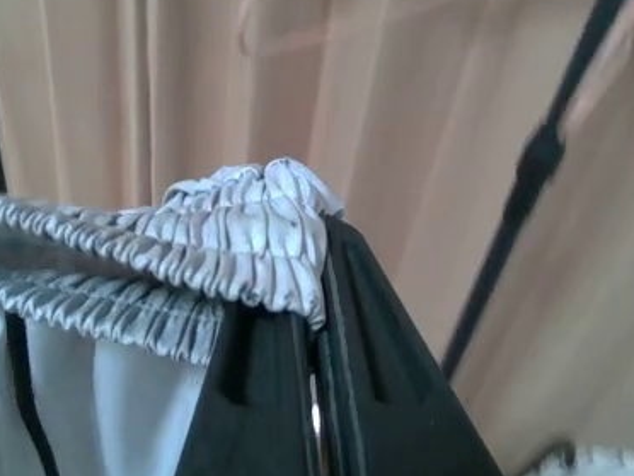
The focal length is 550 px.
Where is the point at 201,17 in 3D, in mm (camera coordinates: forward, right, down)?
(811, -169, -321)

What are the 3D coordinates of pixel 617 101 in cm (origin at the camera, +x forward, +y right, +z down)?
(72.7, 36.9, -16.8)

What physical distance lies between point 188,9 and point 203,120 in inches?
6.91

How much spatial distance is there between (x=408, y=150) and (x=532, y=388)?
513 mm

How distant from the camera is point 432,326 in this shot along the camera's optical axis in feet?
3.327

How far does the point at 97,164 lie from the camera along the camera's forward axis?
1031 mm

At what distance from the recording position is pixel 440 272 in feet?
3.093

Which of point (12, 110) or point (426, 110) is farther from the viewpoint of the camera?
point (12, 110)

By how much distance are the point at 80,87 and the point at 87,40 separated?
0.093 metres

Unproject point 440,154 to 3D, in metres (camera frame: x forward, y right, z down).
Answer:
(0.822, 0.175, -0.118)

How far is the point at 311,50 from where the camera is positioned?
0.792 metres

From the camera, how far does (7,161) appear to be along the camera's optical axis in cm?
110.2

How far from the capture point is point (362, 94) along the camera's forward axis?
0.813 meters

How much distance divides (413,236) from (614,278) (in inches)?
11.82

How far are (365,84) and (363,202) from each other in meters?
0.194

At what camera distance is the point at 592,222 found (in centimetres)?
83.1

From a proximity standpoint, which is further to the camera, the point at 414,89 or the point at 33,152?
the point at 33,152

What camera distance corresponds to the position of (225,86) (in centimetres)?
87.1

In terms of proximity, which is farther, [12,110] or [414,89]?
[12,110]

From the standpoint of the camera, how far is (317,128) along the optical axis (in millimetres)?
863

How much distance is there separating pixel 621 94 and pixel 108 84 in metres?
0.758
